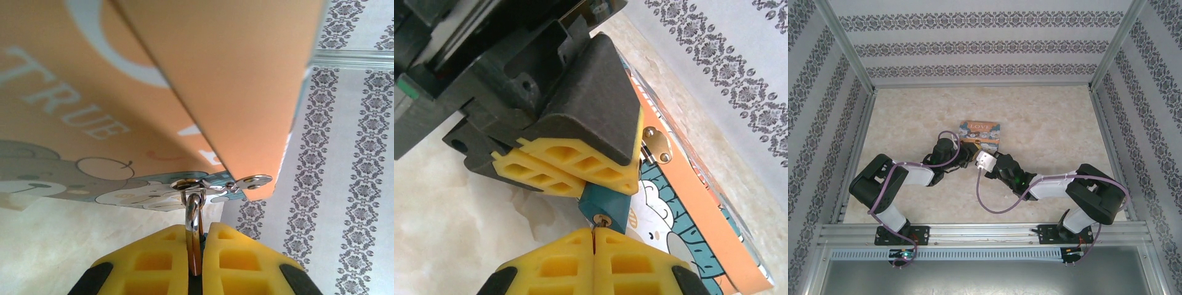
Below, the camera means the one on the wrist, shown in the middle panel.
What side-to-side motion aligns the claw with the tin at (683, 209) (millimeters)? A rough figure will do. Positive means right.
50
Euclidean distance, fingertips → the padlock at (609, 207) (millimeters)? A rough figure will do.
17
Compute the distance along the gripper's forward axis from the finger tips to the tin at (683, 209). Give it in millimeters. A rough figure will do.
35
